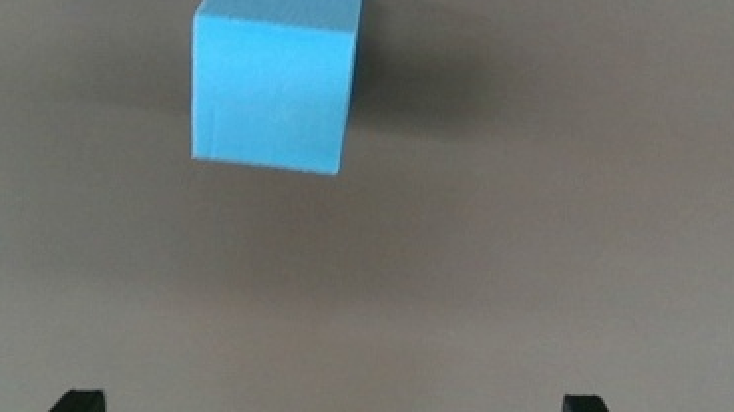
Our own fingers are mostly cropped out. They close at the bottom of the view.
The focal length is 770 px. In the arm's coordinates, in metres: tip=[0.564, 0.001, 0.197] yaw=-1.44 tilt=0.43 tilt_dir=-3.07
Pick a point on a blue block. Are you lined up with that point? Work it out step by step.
Blue block: pixel (275, 34)
Where the gripper would land: (373, 35)
Error right in the picture ≈ -0.030 m
Error up in the picture ≈ 0.030 m
Picture right, in the arm's axes = (cos(yaw), sin(yaw)) = (cos(-1.44), sin(-1.44)) = (0.130, -0.991)
Picture up, in the arm's axes = (-sin(yaw), cos(yaw)) = (0.991, 0.130)
Move = error right · picture right + error up · picture up = -0.030 · (0.130, -0.991) + 0.030 · (0.991, 0.130) = (0.026, 0.034) m
Target = tip + move = (0.564, 0.001) + (0.026, 0.034) = (0.590, 0.035) m
Length of the move = √(0.026² + 0.034²) = 0.043 m
Lined up (within 0.02 m)? 0.043 ≥ 0.02, so no
